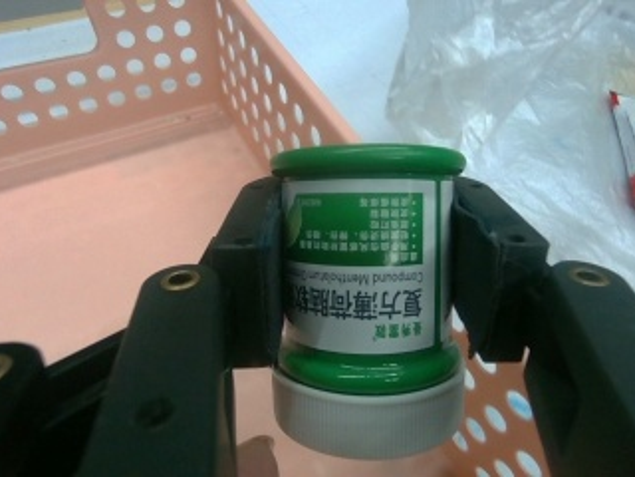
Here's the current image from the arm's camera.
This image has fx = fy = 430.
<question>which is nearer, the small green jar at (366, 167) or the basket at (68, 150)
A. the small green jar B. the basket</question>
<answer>A.</answer>
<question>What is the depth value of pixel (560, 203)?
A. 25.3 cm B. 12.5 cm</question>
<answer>A.</answer>
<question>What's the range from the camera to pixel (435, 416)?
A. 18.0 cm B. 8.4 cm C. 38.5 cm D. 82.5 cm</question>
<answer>B.</answer>
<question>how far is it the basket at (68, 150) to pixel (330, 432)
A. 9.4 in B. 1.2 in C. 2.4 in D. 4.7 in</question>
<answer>A.</answer>
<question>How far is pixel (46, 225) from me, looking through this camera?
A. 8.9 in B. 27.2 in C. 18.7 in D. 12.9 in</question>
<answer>A.</answer>
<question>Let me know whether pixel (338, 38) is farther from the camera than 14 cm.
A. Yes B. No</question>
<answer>A.</answer>
